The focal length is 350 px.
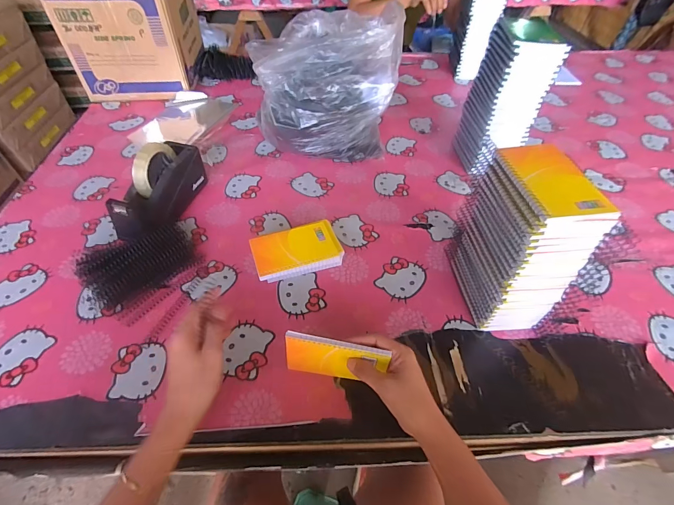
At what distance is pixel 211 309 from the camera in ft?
1.355

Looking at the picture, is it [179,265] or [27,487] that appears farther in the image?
[27,487]

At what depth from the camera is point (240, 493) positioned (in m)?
0.577

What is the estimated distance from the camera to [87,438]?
0.416 meters

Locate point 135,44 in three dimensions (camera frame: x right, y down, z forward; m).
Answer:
(-0.529, -0.547, 0.855)

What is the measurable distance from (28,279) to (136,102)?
627 millimetres

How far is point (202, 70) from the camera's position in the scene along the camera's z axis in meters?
1.043

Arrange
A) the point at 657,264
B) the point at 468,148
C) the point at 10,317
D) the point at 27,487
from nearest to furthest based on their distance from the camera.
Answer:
1. the point at 10,317
2. the point at 657,264
3. the point at 468,148
4. the point at 27,487

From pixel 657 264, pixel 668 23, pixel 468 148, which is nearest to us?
pixel 657 264

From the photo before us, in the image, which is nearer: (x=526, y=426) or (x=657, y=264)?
(x=526, y=426)

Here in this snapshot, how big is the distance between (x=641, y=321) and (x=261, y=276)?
23.26 inches

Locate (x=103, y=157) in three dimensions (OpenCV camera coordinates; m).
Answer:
(-0.556, -0.226, 0.785)

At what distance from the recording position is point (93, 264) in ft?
1.678

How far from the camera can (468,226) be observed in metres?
0.534

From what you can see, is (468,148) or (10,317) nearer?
(10,317)

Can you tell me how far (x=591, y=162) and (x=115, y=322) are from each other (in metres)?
1.056

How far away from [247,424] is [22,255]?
528 mm

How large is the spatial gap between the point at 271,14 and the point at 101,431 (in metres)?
2.287

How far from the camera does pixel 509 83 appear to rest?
24.62 inches

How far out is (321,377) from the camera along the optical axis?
1.574 feet

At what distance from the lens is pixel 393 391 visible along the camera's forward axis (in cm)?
40.6

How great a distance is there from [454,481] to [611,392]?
276 millimetres

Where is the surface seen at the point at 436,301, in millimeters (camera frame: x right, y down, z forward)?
(157, 78, 568)
